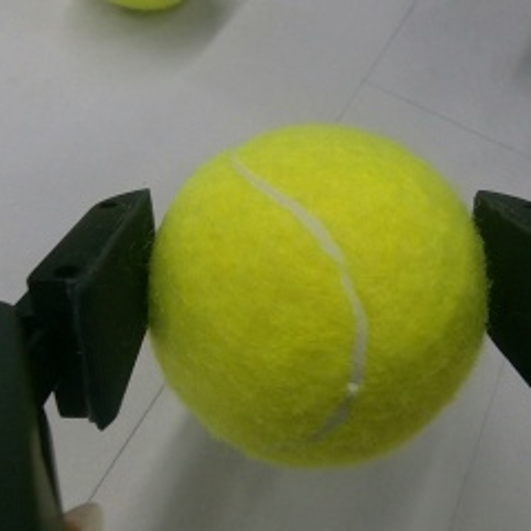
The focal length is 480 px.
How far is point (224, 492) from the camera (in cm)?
13.3
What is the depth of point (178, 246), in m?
0.093
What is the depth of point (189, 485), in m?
0.133
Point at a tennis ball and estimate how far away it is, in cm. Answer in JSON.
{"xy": [317, 271], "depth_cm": 8.1}
